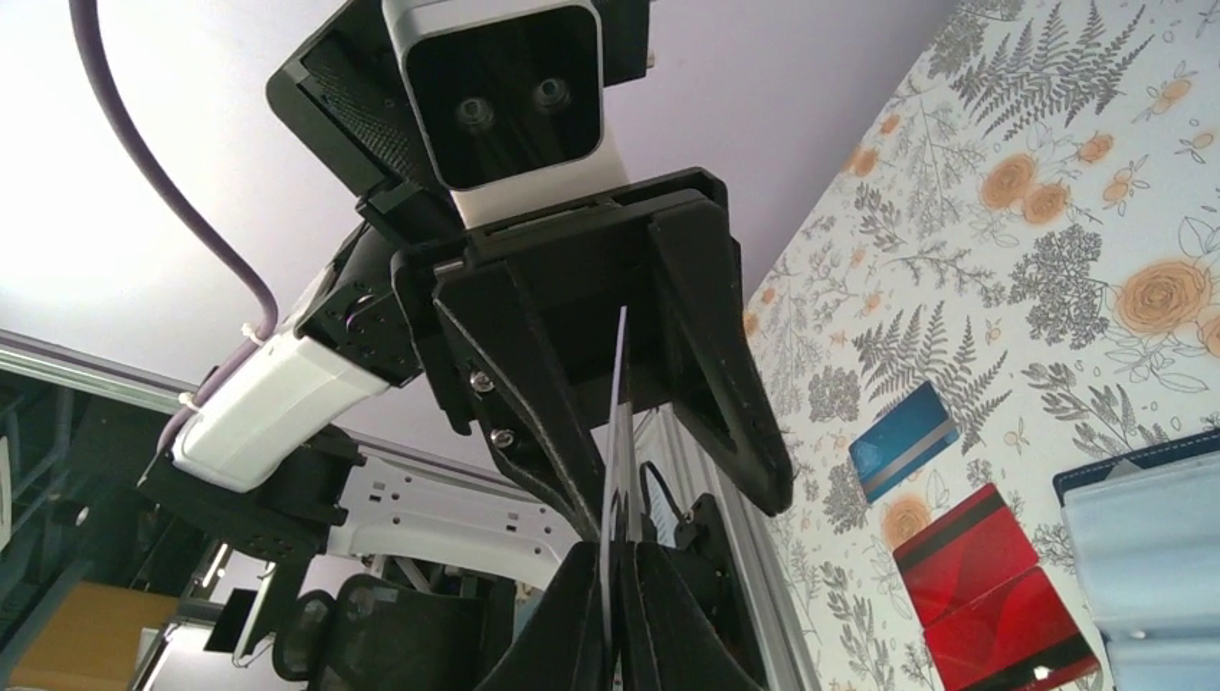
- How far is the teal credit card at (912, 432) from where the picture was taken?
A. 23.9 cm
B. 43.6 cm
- B
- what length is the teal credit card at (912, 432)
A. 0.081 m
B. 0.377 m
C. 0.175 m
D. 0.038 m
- A
